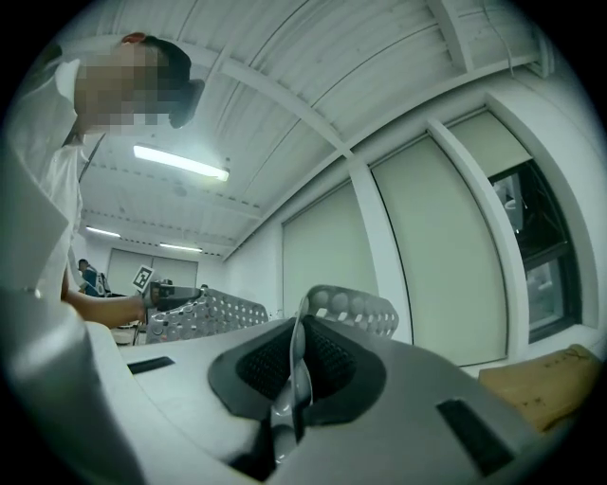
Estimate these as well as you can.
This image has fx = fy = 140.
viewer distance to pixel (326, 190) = 1.89 metres.
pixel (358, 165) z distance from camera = 1.45 metres.
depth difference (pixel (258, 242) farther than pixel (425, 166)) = 1.88 metres.
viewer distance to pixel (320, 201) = 2.02 metres.
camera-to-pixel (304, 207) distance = 2.22 metres.
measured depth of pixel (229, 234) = 3.37 metres.
